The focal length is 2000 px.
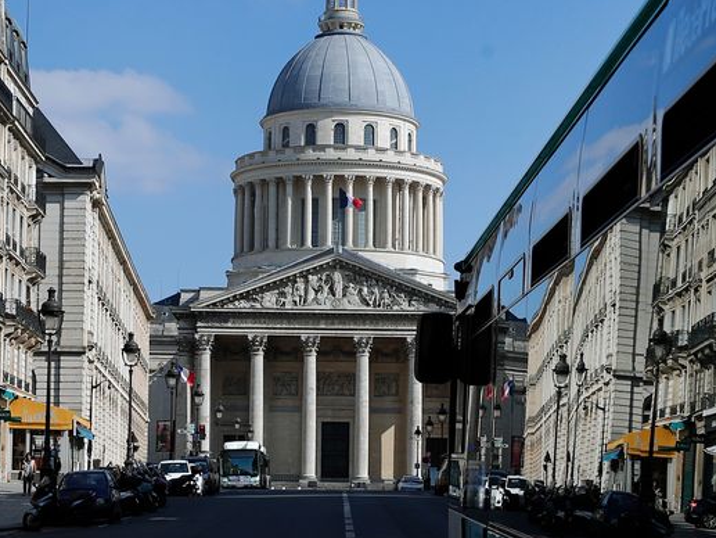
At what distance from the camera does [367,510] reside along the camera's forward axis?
2077 inches

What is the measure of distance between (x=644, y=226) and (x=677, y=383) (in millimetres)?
539

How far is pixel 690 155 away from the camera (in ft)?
17.4

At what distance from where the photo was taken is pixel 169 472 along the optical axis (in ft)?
232

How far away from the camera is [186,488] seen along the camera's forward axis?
70436mm

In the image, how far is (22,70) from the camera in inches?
3005

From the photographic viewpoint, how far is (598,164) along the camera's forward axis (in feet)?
22.3

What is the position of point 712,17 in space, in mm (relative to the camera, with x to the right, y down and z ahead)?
(924, -655, 5213)

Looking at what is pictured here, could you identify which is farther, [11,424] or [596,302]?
[11,424]

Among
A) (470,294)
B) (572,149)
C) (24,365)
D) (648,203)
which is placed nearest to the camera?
(648,203)

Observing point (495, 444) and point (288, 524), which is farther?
point (288, 524)

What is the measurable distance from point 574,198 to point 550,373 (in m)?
0.79

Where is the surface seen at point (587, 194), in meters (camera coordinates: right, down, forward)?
(0.81, -0.26, 7.02)

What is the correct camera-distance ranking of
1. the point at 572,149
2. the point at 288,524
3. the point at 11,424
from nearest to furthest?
the point at 572,149 < the point at 288,524 < the point at 11,424

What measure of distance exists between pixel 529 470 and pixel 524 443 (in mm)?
186

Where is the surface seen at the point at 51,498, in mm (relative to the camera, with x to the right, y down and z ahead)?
(-6086, 4558, 39626)

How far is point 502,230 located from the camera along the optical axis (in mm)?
10406

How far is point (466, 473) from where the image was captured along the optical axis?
10755mm

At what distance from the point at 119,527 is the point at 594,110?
33.3 metres

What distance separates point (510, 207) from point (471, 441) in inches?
50.2

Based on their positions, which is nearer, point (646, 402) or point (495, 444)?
point (646, 402)

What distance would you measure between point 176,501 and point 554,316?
180 ft

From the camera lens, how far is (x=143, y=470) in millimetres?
57062
